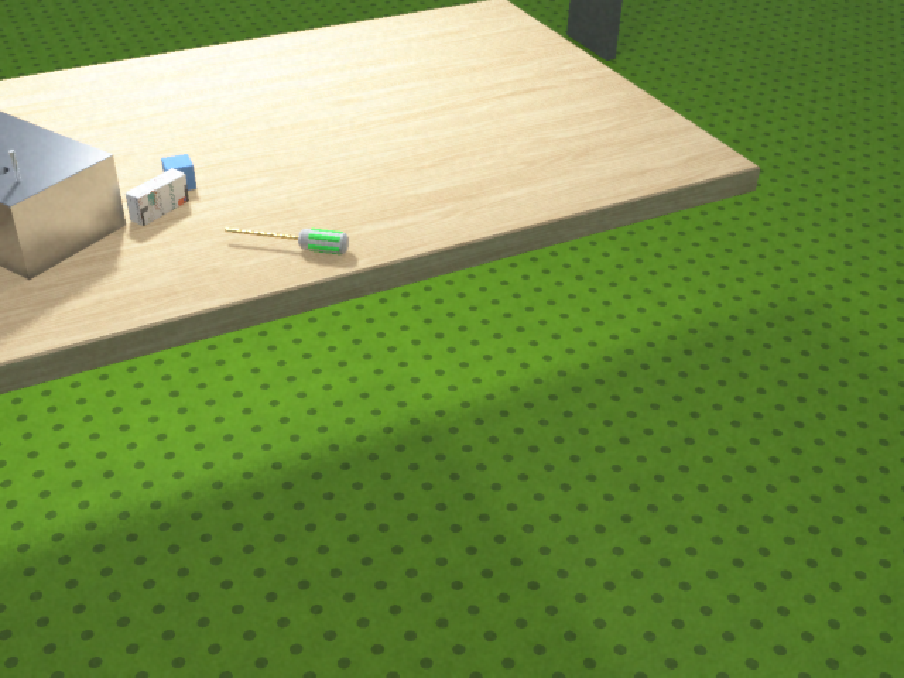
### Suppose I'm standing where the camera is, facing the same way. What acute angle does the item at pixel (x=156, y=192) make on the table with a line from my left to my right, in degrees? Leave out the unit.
56

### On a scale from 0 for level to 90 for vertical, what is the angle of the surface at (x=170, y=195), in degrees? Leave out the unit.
90

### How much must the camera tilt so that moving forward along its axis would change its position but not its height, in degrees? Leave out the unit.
37

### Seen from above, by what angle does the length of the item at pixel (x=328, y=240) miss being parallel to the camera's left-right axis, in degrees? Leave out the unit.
10

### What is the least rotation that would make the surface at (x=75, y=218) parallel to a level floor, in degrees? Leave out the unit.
90

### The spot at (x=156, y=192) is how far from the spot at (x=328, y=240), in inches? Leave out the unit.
7

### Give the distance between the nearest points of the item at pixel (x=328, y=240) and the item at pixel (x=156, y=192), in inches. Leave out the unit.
3

